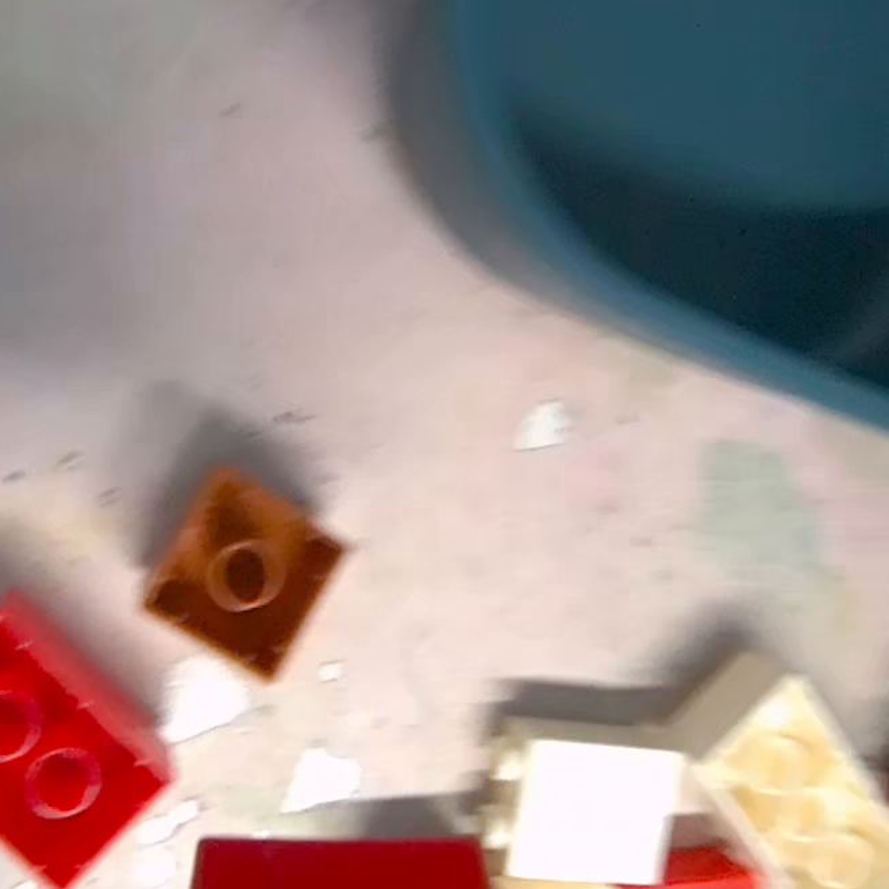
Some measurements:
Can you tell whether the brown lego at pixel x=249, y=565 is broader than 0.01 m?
yes
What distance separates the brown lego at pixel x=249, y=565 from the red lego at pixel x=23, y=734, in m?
0.053 m
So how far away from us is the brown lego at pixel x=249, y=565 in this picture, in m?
0.185 m
